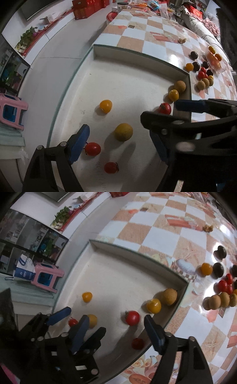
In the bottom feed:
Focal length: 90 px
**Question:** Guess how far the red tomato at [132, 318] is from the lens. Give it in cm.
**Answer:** 13 cm

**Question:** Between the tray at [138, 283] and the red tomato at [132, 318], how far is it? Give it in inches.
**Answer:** 2 in

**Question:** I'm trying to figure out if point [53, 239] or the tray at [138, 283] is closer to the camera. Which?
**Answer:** the tray at [138, 283]

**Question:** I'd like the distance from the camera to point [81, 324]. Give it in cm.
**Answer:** 9 cm

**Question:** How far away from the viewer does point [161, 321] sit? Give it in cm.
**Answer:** 12 cm

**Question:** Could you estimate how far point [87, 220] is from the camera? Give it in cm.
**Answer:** 124 cm

